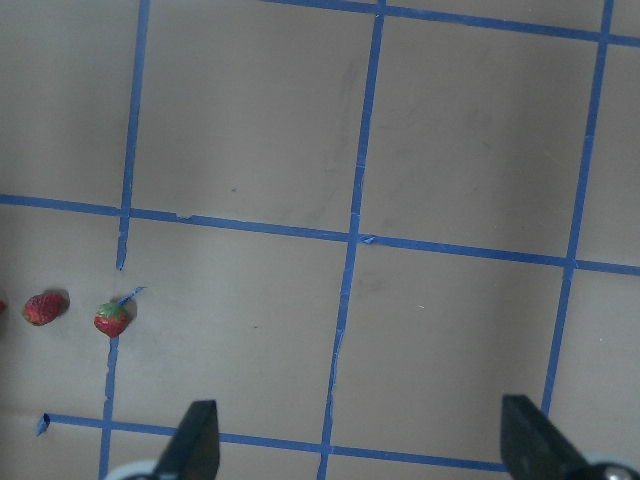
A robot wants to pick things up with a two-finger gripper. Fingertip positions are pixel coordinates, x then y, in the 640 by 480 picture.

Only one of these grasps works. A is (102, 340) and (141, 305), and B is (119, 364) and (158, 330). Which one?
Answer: A

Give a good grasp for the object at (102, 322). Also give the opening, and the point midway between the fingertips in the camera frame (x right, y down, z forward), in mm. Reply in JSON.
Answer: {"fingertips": [[102, 294], [129, 340]], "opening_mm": 57, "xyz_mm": [-220, 81, 497]}

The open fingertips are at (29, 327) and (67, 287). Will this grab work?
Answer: Yes

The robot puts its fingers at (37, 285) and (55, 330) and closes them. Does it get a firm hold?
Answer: Yes

